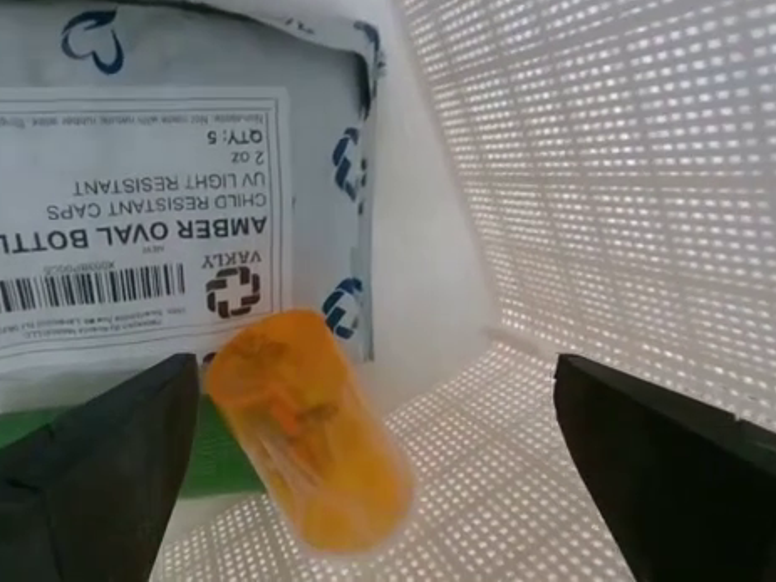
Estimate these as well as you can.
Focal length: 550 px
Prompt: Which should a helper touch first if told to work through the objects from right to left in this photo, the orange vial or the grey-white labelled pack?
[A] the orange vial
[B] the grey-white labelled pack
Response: [A]

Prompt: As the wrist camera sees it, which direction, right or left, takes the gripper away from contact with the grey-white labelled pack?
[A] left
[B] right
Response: [B]

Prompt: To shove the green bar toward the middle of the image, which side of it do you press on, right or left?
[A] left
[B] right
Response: [A]

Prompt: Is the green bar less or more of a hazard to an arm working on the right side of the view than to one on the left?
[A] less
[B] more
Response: [A]

